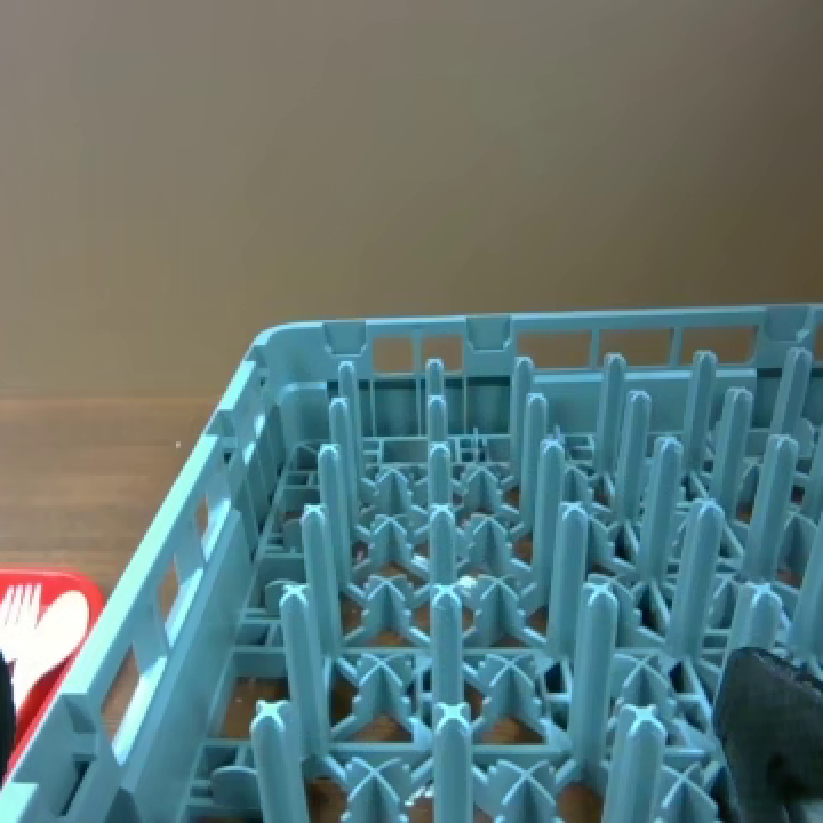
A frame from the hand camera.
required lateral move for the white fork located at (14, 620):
left
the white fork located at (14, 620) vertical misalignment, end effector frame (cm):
down 18.3
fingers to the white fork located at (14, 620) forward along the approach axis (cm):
22.4
